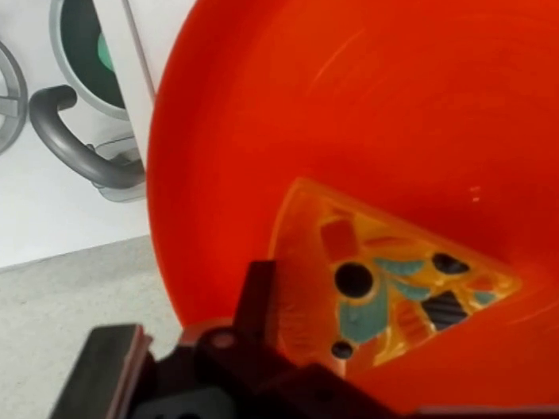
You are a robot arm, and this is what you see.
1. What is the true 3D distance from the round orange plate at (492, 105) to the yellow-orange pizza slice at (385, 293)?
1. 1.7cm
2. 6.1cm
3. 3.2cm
2
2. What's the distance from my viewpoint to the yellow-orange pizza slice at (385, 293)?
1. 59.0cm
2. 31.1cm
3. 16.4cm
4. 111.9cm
3
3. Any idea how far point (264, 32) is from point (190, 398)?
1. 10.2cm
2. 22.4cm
1
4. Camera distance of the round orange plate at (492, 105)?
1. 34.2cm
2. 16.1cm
2
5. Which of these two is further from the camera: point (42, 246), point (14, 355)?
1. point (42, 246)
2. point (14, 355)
2
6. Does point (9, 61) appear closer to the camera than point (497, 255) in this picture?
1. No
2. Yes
1
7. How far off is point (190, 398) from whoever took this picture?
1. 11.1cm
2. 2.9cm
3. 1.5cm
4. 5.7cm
1
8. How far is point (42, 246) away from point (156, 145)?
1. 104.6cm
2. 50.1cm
2
